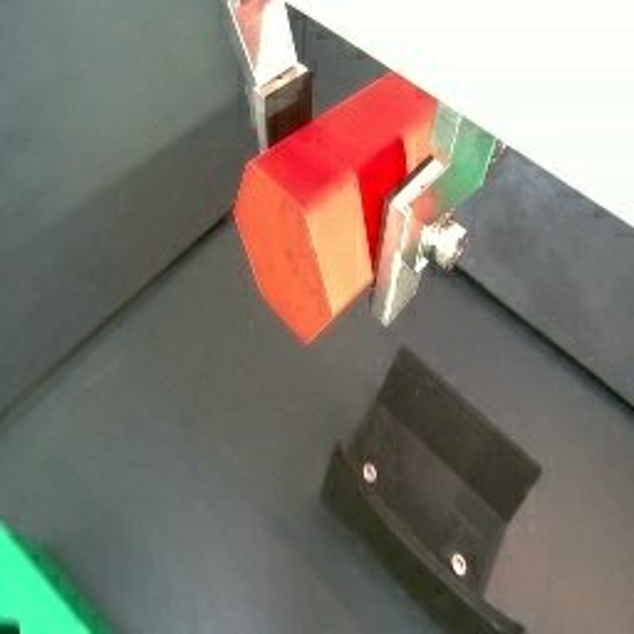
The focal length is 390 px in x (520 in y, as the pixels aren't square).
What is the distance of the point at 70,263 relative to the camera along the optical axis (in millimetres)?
311

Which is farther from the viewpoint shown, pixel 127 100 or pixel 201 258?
pixel 201 258

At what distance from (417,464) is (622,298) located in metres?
0.223

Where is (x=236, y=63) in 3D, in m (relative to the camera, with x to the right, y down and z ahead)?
(-0.075, -0.197, 0.395)

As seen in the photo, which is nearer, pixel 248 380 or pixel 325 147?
pixel 325 147

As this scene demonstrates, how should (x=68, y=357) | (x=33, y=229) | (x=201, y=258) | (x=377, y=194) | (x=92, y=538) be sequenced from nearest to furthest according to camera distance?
(x=377, y=194), (x=92, y=538), (x=33, y=229), (x=68, y=357), (x=201, y=258)

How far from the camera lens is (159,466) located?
0.288 meters

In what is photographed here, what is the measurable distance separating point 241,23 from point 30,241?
26.0 centimetres

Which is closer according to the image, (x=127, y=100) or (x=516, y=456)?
(x=516, y=456)

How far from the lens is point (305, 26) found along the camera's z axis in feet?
1.471

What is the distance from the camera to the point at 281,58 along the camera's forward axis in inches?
5.16

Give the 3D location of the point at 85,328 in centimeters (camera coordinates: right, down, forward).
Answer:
(-18.7, 0.5, 32.1)

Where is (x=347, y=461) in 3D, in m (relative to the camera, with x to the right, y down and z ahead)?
(0.023, 0.064, 0.233)

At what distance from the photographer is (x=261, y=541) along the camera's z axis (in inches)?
10.74

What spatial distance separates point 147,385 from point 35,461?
85 millimetres

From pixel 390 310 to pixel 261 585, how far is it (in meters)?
0.204

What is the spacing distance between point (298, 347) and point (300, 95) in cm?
22.2

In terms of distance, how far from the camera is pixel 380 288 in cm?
11.9

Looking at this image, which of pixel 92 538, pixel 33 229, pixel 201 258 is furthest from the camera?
pixel 201 258

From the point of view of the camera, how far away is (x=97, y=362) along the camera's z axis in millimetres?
321

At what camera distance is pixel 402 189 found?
107mm

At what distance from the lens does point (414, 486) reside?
0.293 meters

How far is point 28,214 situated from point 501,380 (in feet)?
1.328
